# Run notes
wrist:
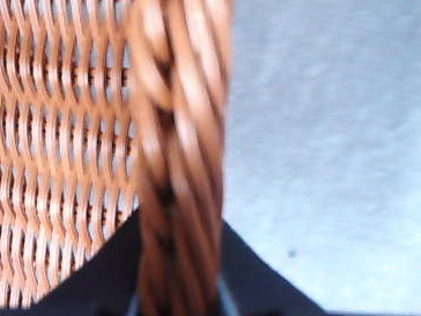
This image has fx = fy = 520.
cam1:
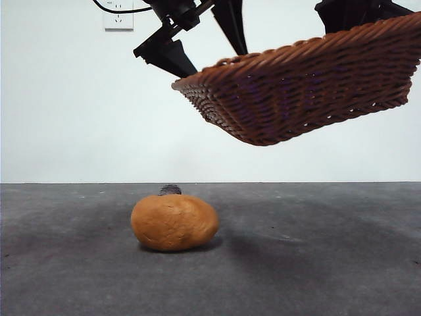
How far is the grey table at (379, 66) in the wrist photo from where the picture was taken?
Roughly 29.7 centimetres.
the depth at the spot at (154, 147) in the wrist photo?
Roughly 8.3 centimetres.
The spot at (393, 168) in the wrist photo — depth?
Roughly 30.9 centimetres.
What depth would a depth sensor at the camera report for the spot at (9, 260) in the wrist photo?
Roughly 19.6 centimetres.
